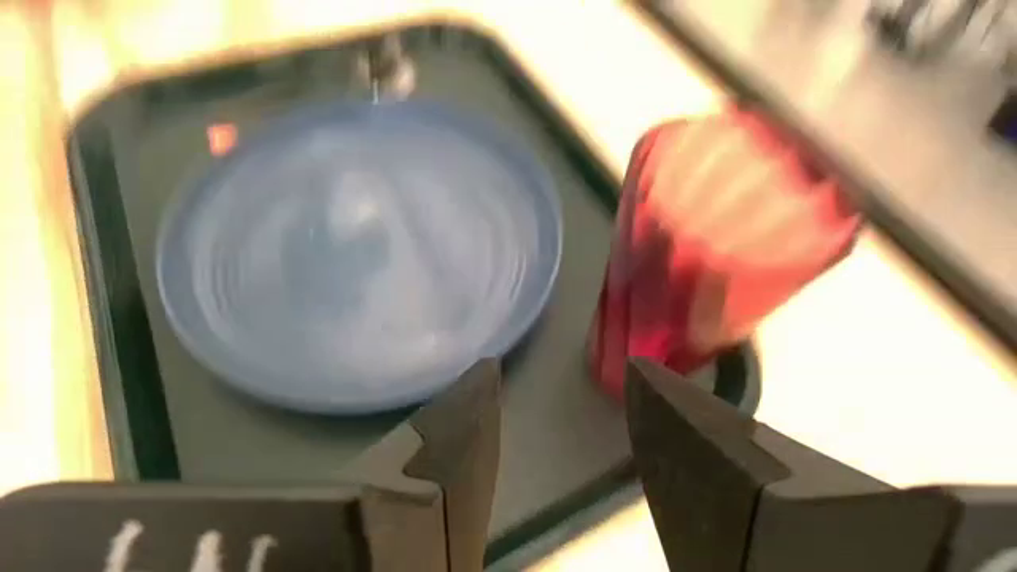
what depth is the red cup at 18.5 cm
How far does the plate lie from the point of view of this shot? 32.8 cm
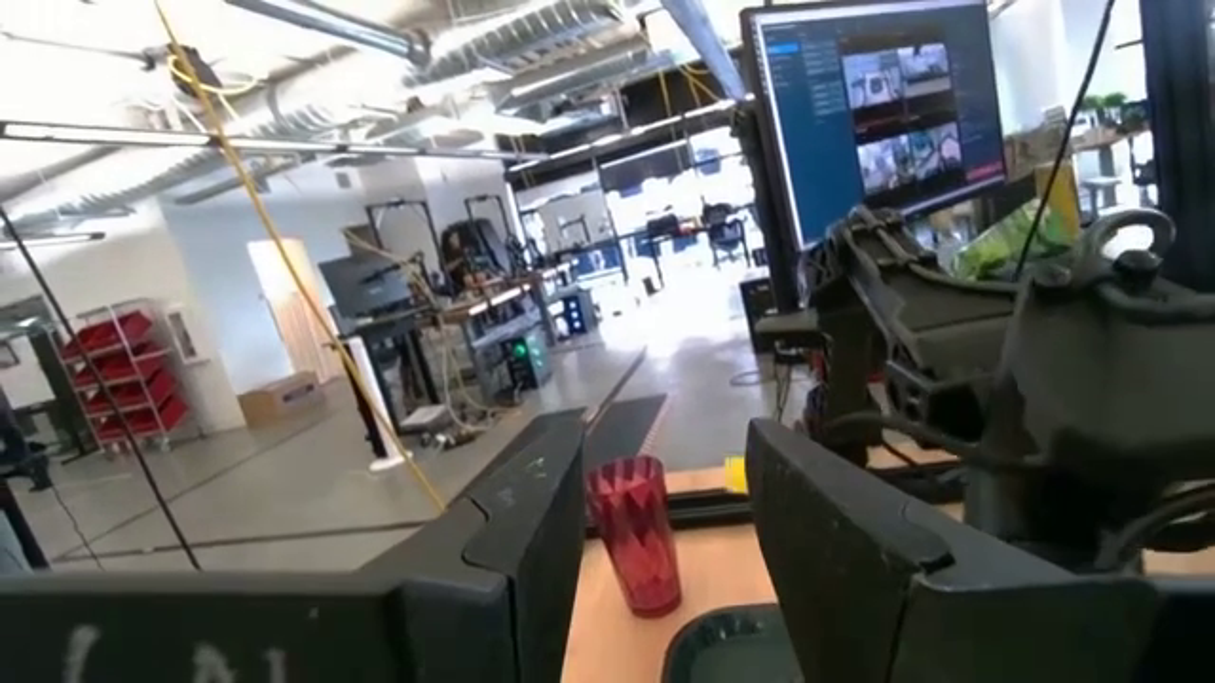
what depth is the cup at 68.4 cm
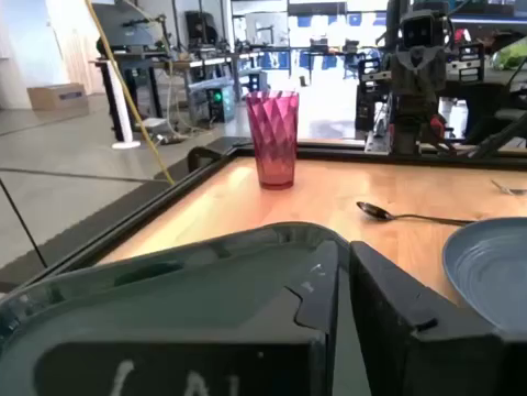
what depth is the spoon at 53.4 cm
